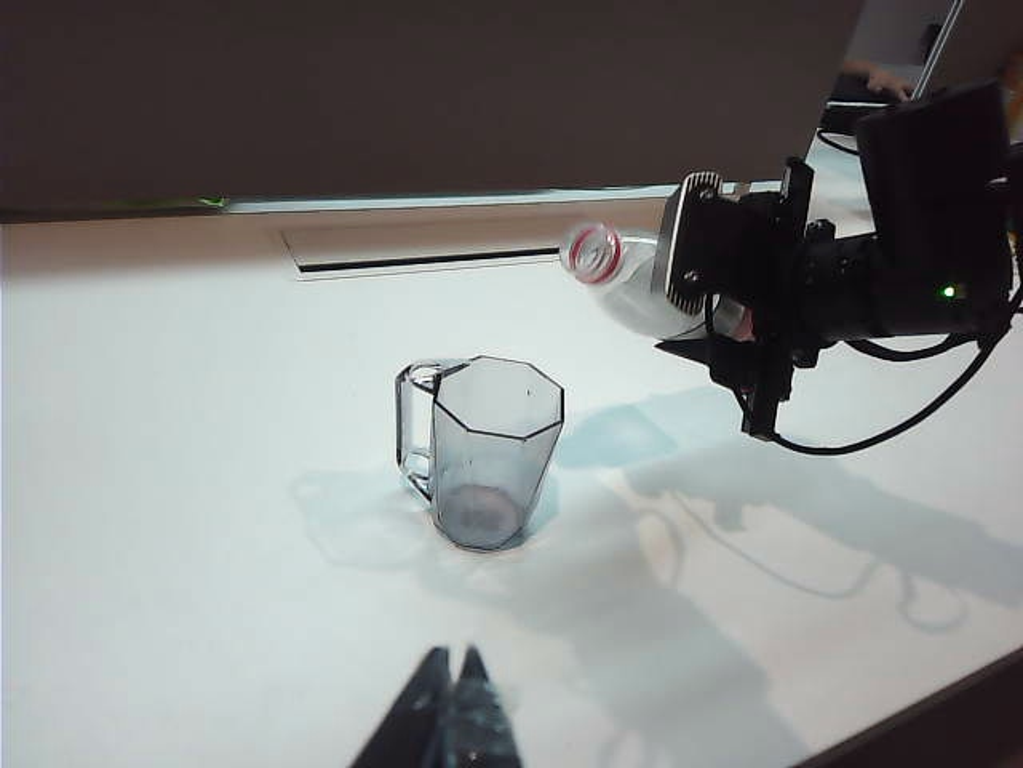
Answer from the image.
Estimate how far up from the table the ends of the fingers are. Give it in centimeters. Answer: ~27.2 cm
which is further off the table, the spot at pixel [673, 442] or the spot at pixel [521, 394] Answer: the spot at pixel [521, 394]
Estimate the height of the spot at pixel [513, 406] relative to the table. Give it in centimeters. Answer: ~7.9 cm
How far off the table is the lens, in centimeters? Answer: ~35.8 cm
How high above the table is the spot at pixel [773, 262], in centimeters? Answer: ~19.7 cm
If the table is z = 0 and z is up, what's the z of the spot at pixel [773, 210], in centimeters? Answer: ~22.1 cm
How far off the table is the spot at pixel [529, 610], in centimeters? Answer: ~0.0 cm
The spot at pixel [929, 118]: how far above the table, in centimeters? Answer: ~29.4 cm
